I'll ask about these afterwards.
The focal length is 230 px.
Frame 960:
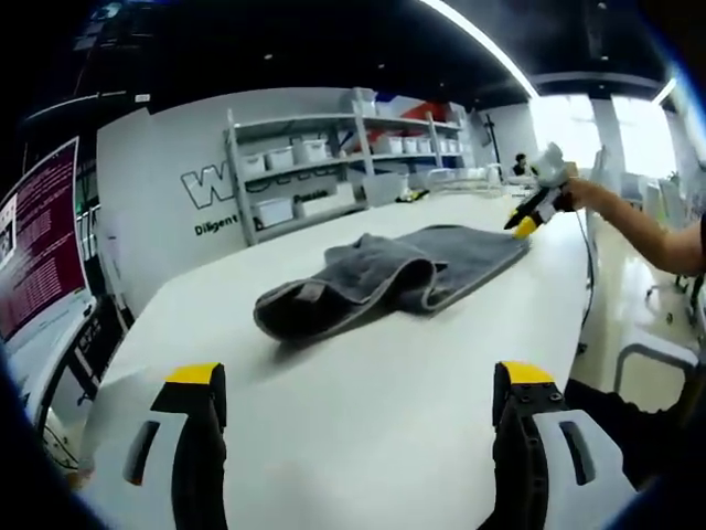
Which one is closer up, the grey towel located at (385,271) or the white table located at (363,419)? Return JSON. {"result": "white table"}
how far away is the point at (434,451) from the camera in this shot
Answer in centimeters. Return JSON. {"result_cm": 10.9}
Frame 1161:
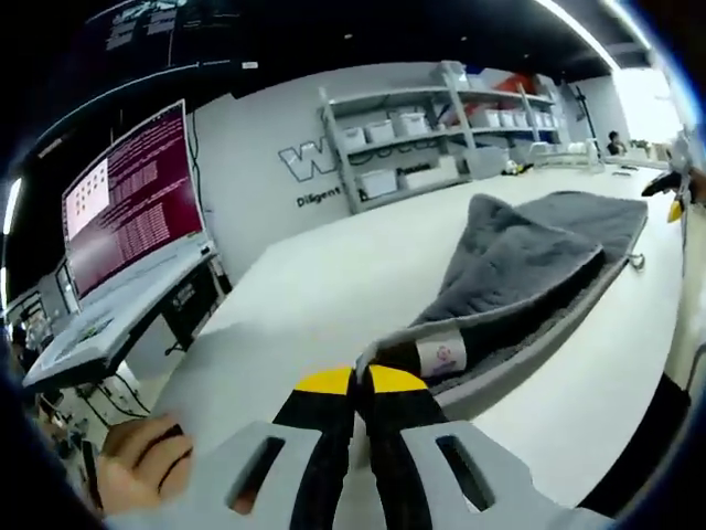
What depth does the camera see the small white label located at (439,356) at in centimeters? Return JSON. {"result_cm": 13.0}
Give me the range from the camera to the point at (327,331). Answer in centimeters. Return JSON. {"result_cm": 24.8}
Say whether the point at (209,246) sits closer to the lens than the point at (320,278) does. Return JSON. {"result": true}
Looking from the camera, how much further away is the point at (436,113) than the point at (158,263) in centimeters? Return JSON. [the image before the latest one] {"result_cm": 231.1}
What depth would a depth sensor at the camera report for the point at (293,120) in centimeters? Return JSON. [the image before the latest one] {"result_cm": 217.6}
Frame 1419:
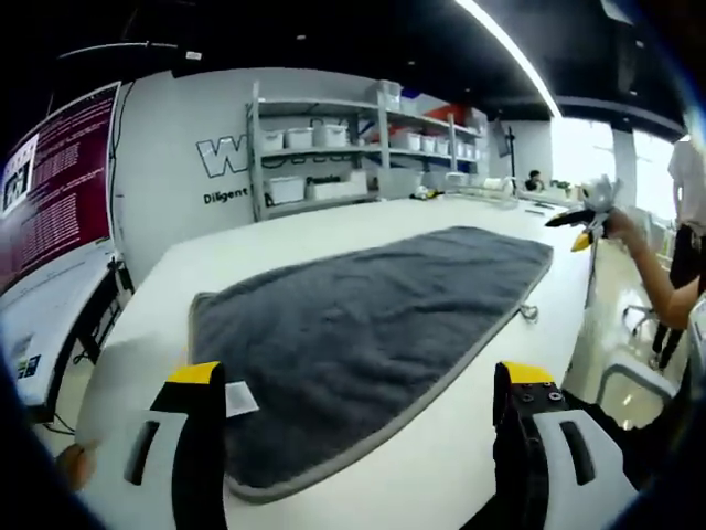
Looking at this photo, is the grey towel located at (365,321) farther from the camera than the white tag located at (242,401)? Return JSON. {"result": true}
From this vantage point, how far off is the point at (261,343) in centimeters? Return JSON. {"result_cm": 22.3}
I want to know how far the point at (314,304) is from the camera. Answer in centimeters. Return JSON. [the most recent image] {"result_cm": 29.8}
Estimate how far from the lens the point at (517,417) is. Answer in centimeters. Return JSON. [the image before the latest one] {"result_cm": 8.9}
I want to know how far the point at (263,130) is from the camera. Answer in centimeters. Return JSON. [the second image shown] {"result_cm": 233.1}
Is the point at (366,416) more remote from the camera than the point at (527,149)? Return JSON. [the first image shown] {"result": false}
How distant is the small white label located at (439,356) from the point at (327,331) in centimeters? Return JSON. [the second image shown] {"result_cm": 14.7}
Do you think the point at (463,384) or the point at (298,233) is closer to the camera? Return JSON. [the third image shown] {"result": "point at (463,384)"}
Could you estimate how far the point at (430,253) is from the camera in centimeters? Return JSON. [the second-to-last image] {"result_cm": 37.0}
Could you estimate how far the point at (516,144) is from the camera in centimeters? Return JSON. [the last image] {"result_cm": 446.4}
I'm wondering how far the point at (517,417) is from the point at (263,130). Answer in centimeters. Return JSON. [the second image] {"result_cm": 307.8}
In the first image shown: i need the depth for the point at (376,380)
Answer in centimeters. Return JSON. {"result_cm": 18.6}
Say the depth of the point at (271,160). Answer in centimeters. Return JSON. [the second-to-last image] {"result_cm": 245.0}
